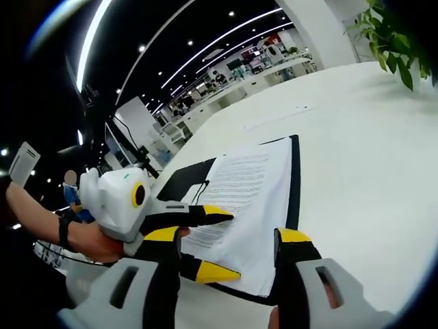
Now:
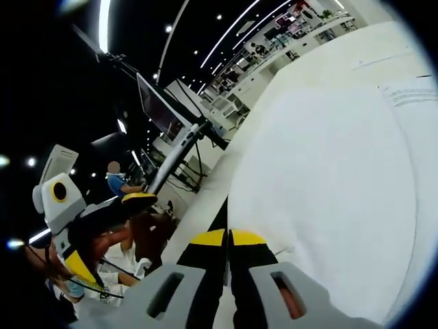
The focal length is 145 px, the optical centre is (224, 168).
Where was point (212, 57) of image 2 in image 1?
[174, 79]
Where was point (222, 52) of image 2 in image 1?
[185, 75]
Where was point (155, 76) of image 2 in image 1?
[118, 91]
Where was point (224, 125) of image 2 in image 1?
[172, 149]
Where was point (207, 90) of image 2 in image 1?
[163, 110]
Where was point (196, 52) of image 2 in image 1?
[160, 73]
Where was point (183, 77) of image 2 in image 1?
[143, 95]
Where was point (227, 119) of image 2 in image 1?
[174, 144]
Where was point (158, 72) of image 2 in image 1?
[122, 87]
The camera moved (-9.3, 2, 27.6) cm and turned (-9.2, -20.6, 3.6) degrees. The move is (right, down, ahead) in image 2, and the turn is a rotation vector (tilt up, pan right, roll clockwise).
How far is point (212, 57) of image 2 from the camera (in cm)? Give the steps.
In image 1: (174, 79)
Lens distortion: too large to triangulate
Depth by eye: about 428.9 cm
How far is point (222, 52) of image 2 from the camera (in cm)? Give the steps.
In image 1: (185, 75)
Lens distortion: too large to triangulate
Depth by eye: about 420.0 cm
